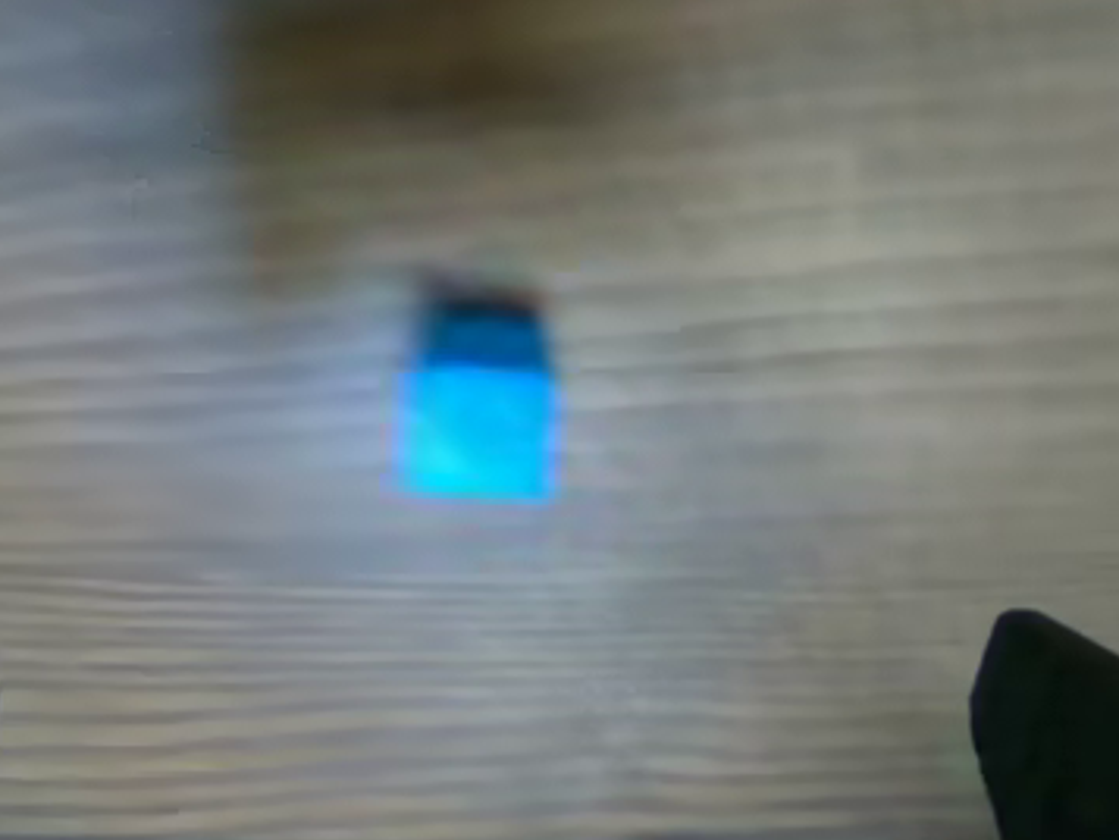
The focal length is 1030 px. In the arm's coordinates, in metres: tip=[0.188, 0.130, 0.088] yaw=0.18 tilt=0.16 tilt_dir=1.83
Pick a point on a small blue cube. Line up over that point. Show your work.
Small blue cube: pixel (481, 412)
Where the gripper would land: (490, 363)
Error right in the image ≈ -0.002 m
Error up in the image ≈ -0.009 m
Image right, in the arm's axes = (cos(yaw), sin(yaw)) = (cos(0.18), sin(0.18)) = (0.984, 0.179)
Image up, in the arm's axes = (-sin(yaw), cos(yaw)) = (-0.179, 0.984)
Move = error right × image right + error up × image up = -0.002 × (0.984, 0.179) + (-0.009) × (-0.179, 0.984) = (0.000, -0.009) m
New position = tip + move = (0.188, 0.130) + (0.000, -0.009) = (0.188, 0.121) m
Length of the move = √(0.000² + (-0.009)²) = 0.009 m
Lined up to begin with (within 0.02 m)? 0.009 < 0.02, so yes
